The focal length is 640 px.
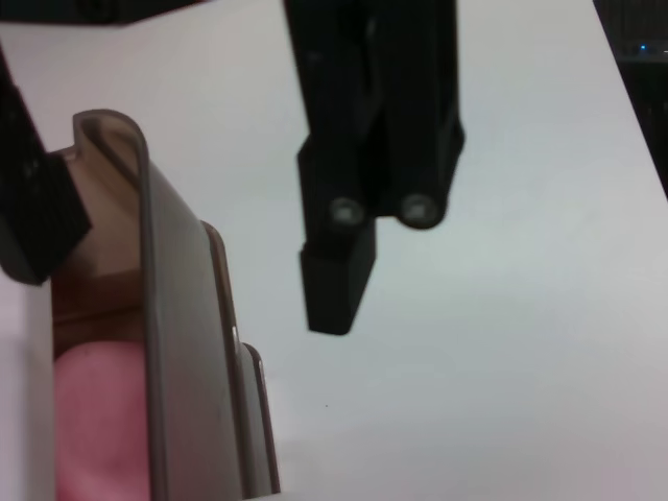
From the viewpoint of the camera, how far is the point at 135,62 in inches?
20.95

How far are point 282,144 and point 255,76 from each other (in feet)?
0.218

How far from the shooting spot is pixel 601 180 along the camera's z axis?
456mm

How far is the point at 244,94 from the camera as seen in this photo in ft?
1.674

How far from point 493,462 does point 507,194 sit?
0.185 metres

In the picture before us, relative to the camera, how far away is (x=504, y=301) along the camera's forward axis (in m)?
0.436

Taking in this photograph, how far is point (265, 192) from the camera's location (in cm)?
48.1

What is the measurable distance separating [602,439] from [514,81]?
0.871 feet

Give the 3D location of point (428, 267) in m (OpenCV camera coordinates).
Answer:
(0.067, 0.007, 0.448)

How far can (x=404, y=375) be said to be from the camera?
428mm

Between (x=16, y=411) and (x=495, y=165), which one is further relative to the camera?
(x=495, y=165)

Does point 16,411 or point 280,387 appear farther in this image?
point 280,387

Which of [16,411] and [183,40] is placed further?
[183,40]

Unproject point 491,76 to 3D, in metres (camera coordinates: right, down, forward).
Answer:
(0.121, -0.140, 0.495)

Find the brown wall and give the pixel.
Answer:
(188, 355)

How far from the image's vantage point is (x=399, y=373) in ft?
1.407

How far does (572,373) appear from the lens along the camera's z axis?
417mm

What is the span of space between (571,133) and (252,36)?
26.4cm
